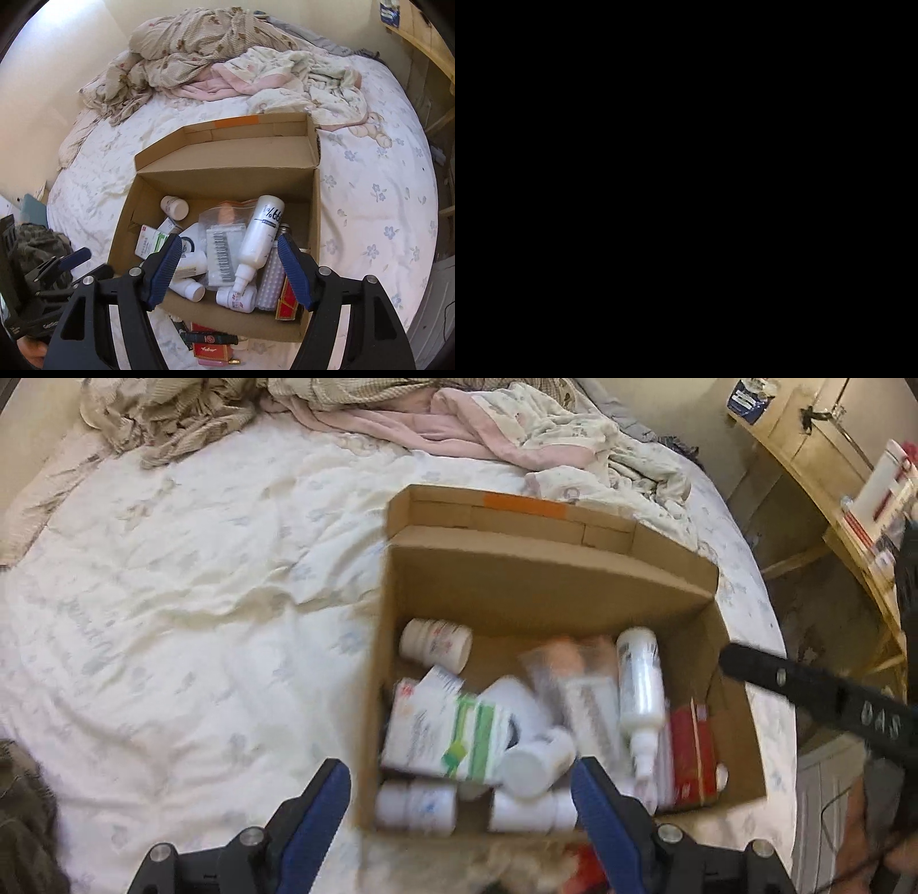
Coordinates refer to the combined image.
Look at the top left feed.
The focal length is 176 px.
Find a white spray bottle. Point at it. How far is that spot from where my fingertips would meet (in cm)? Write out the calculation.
Where the fingertips would meet: pixel (229, 237), depth ~ 12.9 cm
White spray bottle: pixel (260, 236), depth ~ 20.7 cm
Forward = object depth - fingertip depth = 20.7 - 12.9 = 7.8 cm
Right of the fingertips ~ 3.8 cm
Down from the fingertips ~ 2.1 cm
Straight-line distance = sqrt(forward**2 + right**2 + down**2) = sqrt(7.8**2 + 3.8**2 + 2.1**2) = 8.9 cm
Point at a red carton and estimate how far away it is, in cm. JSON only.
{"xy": [287, 301], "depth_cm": 16.1}
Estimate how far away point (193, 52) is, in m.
0.52
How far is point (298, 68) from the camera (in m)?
0.37
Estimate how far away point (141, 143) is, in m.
0.48
